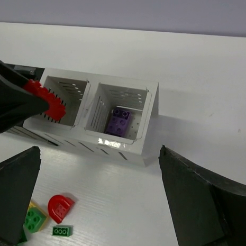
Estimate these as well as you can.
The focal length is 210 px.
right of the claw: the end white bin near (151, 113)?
yep
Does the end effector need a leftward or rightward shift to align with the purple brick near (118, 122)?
Relative to my fingers, the purple brick near (118, 122) is on my right.
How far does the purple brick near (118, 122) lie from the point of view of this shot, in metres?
Seen from the camera, the purple brick near (118, 122) lies at a depth of 0.378 meters.
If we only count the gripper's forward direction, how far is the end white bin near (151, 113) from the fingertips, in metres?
Measured along the approach axis, the fingertips are short of the end white bin near (151, 113) by 0.112 meters.
